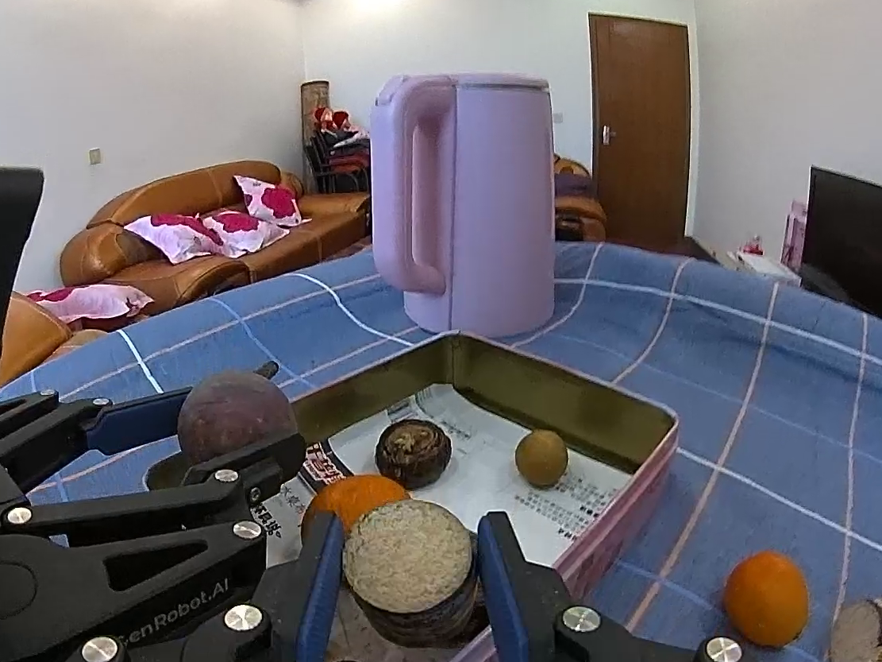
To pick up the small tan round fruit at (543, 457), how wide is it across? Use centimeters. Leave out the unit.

3

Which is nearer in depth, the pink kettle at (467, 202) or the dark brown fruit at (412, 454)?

dark brown fruit

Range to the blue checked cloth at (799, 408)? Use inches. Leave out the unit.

10

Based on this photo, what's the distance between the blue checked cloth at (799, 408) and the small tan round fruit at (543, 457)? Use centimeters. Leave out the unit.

22

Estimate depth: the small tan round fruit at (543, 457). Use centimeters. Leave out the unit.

22

